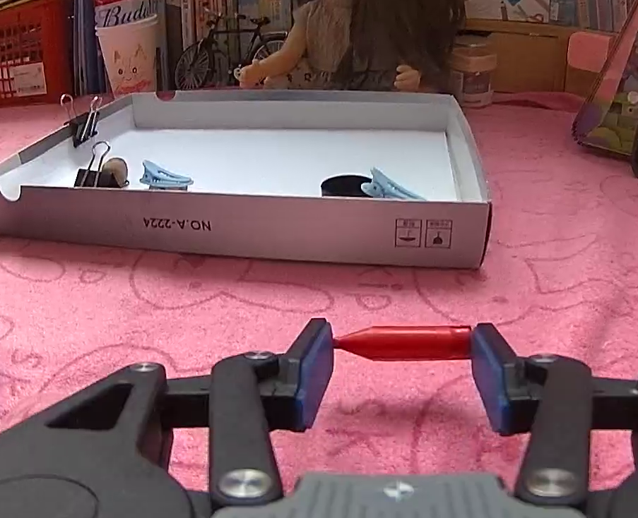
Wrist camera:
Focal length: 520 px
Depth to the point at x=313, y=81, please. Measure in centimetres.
51.1 cm

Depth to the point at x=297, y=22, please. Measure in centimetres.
50.7 cm

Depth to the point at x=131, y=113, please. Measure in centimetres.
46.1 cm

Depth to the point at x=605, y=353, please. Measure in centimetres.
18.4 cm

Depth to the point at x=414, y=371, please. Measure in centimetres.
18.8 cm

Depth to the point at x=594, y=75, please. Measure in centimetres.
49.5 cm

